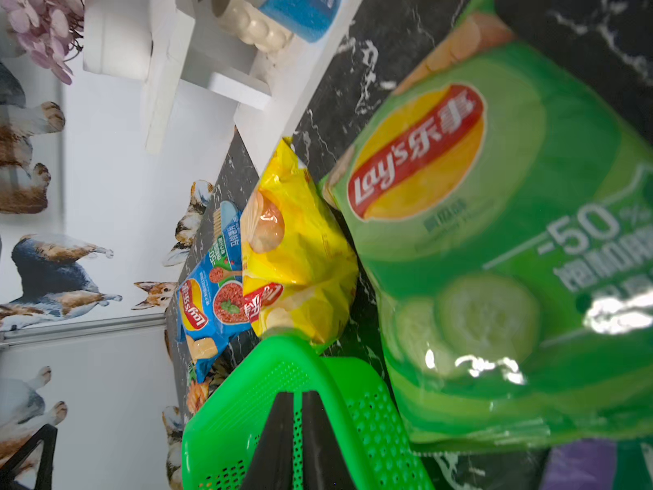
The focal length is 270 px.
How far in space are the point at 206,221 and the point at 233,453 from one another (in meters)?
0.417

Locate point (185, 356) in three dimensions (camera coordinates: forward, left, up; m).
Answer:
(0.678, 0.370, -0.272)

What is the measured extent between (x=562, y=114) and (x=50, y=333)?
1062 millimetres

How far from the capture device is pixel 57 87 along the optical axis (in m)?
0.357

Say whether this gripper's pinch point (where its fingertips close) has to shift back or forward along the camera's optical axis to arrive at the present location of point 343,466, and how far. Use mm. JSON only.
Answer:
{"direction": "back", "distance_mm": 32}

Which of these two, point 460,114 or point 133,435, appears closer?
point 460,114

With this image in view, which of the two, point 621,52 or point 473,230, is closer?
point 473,230

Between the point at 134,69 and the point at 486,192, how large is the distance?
1.192ft

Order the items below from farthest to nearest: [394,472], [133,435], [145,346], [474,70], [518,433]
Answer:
[145,346], [133,435], [394,472], [474,70], [518,433]

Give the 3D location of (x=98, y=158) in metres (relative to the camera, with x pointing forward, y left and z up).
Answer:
(0.450, 0.408, 0.145)

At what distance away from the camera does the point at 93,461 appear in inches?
23.68

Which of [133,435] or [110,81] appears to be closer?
[110,81]

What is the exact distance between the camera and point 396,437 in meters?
0.215

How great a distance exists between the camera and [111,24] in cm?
25.5

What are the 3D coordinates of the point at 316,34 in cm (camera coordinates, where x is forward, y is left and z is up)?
(29.9, 1.3, 21.2)

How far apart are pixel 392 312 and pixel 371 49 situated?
0.249 meters

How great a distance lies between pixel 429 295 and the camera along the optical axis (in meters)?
0.137

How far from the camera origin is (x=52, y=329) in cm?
68.4

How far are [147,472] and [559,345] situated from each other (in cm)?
92.2

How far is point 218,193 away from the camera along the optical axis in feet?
1.809

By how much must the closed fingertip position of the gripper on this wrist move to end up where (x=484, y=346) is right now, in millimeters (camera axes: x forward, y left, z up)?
(28, -75, 12)

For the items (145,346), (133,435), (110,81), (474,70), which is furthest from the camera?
(145,346)

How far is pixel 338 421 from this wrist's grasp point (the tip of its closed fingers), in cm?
8.6

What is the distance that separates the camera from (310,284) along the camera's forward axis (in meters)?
0.254

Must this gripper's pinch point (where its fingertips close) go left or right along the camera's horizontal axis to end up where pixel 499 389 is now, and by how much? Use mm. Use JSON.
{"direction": "right", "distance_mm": 81}

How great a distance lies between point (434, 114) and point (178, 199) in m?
0.590

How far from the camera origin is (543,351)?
0.370 ft
